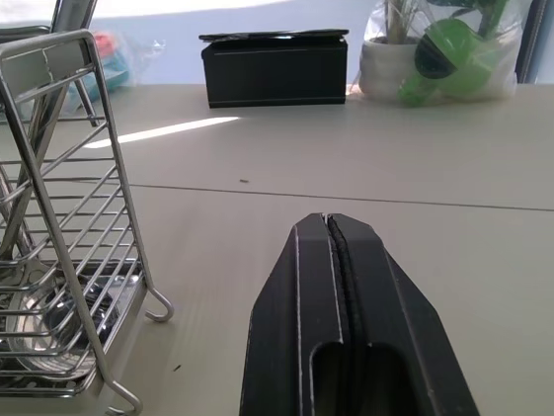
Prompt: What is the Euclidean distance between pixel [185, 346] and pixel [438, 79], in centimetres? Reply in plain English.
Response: The real-world distance between pixel [185, 346] and pixel [438, 79] is approximately 44.7cm.

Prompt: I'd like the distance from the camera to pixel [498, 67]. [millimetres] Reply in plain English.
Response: The depth of pixel [498, 67] is 496mm.

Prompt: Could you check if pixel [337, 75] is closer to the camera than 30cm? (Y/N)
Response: N.

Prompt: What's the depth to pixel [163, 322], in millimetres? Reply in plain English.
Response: Pixel [163, 322] lies at roughly 201mm from the camera.

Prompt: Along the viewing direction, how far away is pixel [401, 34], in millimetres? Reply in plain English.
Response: Pixel [401, 34] sits 471mm from the camera.

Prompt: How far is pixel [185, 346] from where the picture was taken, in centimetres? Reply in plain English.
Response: Pixel [185, 346] lies at roughly 18.6cm from the camera.

